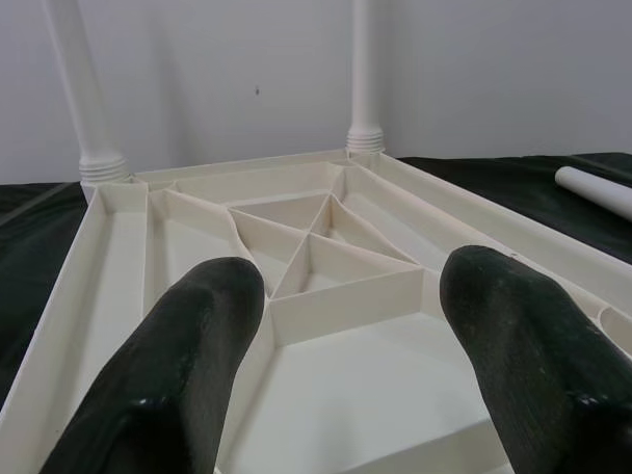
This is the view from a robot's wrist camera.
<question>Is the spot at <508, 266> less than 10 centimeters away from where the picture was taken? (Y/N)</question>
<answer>Y</answer>
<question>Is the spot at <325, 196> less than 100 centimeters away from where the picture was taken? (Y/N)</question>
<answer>Y</answer>
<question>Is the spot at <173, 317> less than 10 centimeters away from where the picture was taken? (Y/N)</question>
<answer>Y</answer>
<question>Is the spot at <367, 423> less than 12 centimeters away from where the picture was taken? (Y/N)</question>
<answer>N</answer>
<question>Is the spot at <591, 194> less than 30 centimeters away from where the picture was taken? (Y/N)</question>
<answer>N</answer>
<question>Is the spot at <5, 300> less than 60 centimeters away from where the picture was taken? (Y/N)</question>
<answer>Y</answer>
